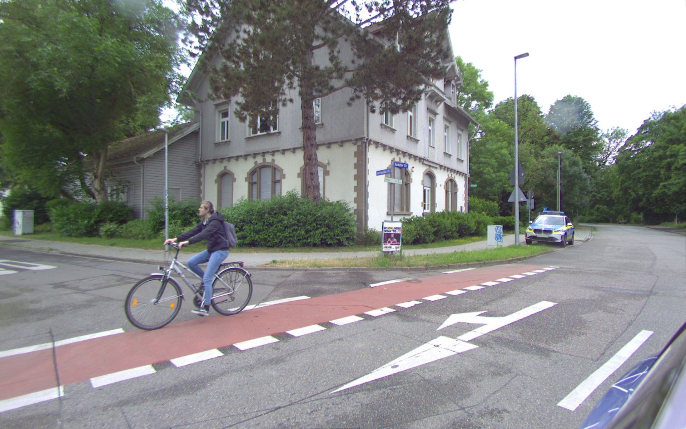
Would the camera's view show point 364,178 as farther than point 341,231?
Yes

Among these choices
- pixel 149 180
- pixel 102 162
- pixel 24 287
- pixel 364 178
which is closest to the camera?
pixel 24 287

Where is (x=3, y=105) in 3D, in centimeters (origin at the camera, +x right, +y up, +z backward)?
(-1524, 459, -1611)

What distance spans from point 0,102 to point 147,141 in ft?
26.1

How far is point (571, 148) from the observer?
48744mm

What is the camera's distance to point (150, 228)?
16.9 m

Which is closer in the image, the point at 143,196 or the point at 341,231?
the point at 341,231

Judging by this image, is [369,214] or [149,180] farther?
[149,180]

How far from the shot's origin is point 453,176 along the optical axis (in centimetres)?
2656

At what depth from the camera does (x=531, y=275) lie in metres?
8.86

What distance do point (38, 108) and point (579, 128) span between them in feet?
208

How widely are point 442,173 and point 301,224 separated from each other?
1438 centimetres

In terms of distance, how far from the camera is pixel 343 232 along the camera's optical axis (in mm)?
13944

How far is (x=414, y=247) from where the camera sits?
15.0 m

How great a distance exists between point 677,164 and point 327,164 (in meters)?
40.5

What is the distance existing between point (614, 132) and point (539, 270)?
65.0 m

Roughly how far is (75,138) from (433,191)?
2163 cm

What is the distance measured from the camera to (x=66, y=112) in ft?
60.3

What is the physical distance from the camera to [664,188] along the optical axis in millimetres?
43460

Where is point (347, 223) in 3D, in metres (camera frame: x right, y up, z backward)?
(0.36, -0.51, -13.99)

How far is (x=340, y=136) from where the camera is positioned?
55.5 ft

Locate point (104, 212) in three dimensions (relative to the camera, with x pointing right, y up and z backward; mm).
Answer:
(-12987, -135, -19727)

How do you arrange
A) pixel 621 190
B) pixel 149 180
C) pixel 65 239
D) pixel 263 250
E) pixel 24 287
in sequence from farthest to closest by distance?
1. pixel 621 190
2. pixel 149 180
3. pixel 65 239
4. pixel 263 250
5. pixel 24 287
